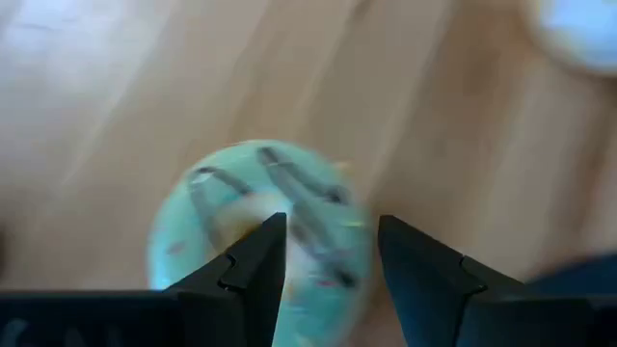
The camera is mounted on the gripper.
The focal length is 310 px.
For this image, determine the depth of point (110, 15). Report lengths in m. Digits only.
0.175
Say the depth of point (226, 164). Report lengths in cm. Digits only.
12.0
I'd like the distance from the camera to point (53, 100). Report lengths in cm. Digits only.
16.6
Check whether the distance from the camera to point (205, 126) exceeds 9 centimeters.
Yes.
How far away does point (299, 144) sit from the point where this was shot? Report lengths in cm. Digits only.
14.9
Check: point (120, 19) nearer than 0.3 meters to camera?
Yes.
